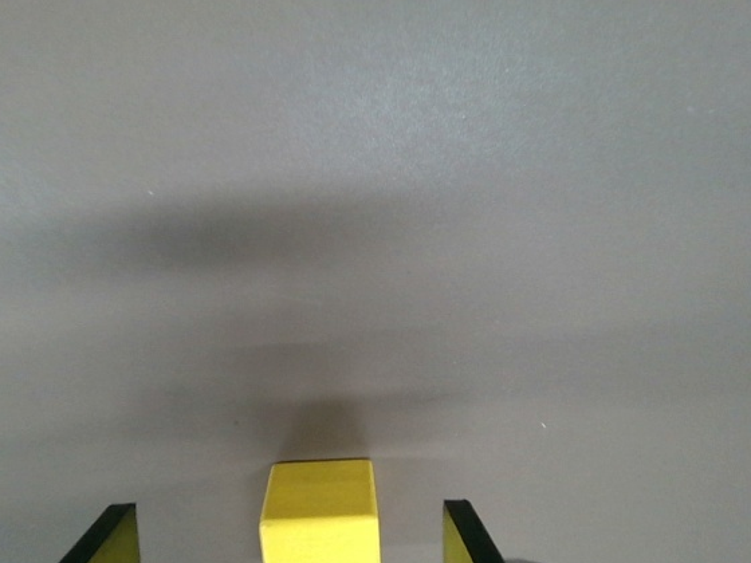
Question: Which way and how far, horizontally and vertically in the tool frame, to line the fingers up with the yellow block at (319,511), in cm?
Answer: Move the gripper 1 cm to the right and 3 cm down.

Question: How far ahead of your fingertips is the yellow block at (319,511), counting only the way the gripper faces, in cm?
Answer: About 6 cm along the axis.

